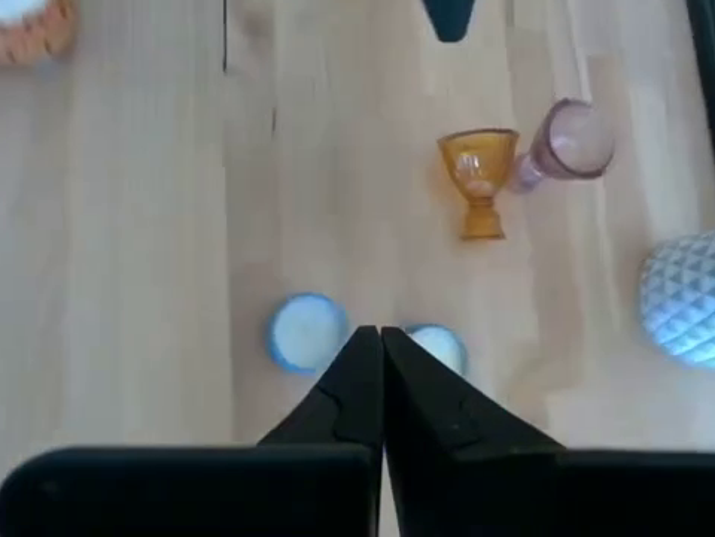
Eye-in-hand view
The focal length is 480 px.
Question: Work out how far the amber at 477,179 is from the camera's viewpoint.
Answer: 41.7 cm

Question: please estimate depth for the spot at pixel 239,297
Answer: 38.8 cm

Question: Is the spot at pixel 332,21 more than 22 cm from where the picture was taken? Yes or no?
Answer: yes

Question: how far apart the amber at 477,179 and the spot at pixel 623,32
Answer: 29.1 cm

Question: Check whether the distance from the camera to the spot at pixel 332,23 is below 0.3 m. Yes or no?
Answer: no

